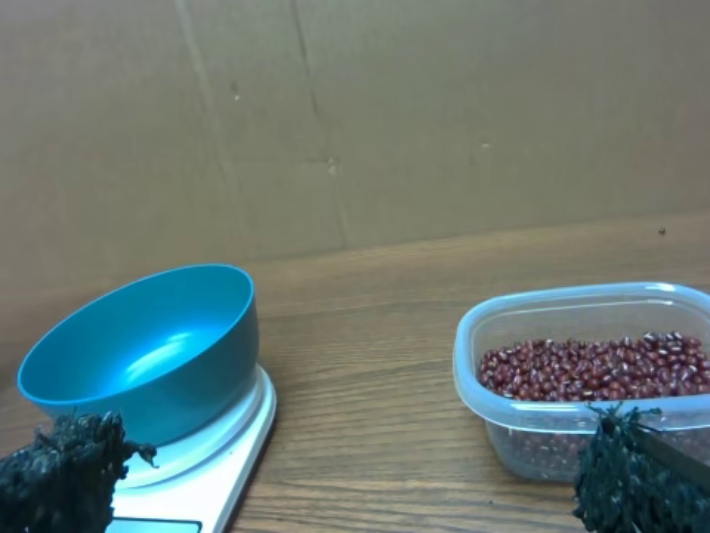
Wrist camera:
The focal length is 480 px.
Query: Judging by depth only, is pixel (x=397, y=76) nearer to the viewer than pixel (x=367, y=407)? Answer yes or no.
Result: no
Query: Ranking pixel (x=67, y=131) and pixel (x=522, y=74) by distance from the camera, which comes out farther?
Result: pixel (x=67, y=131)
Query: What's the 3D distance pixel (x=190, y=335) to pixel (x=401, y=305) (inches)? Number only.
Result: 8.2
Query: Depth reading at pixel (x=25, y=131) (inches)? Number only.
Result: 26.3
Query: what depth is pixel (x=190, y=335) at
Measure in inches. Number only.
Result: 16.6
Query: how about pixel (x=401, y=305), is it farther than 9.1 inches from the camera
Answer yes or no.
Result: yes
